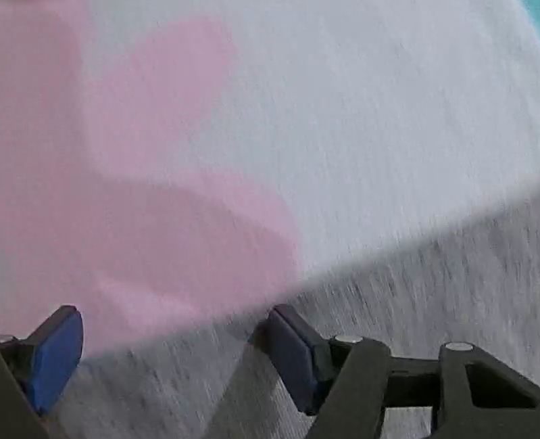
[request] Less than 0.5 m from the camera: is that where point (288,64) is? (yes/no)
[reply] yes
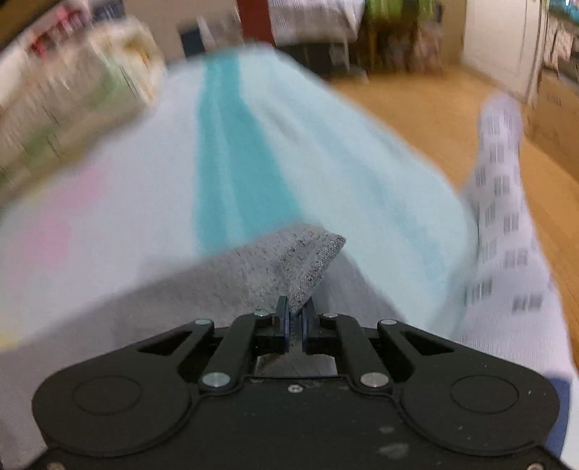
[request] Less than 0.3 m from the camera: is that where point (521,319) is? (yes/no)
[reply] yes
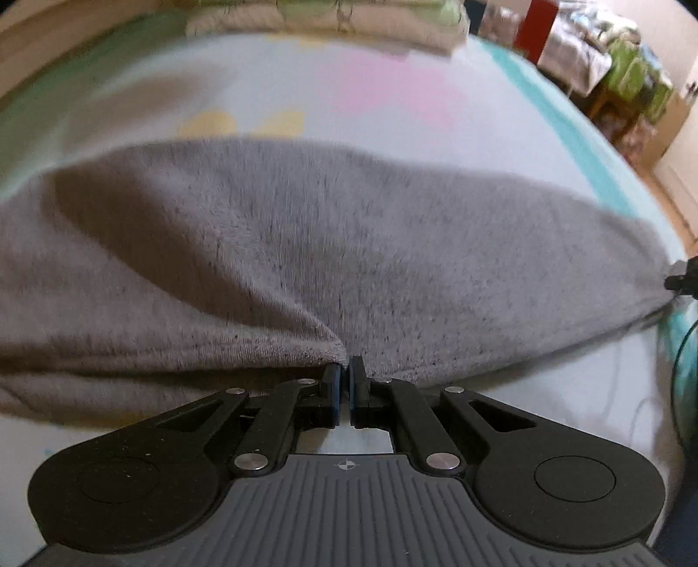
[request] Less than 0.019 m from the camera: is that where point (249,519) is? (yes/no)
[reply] no
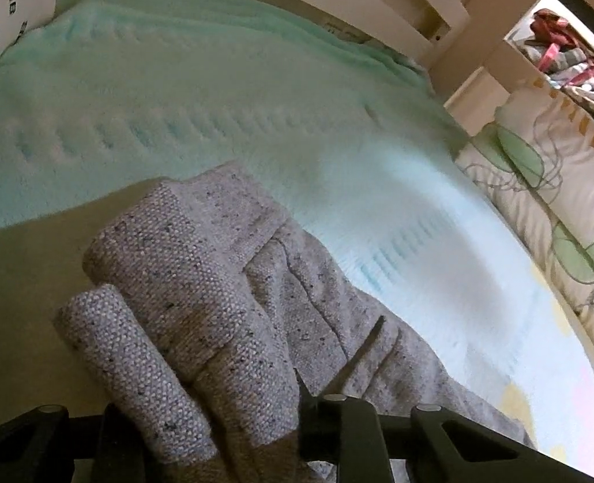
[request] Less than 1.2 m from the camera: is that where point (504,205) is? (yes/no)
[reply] yes
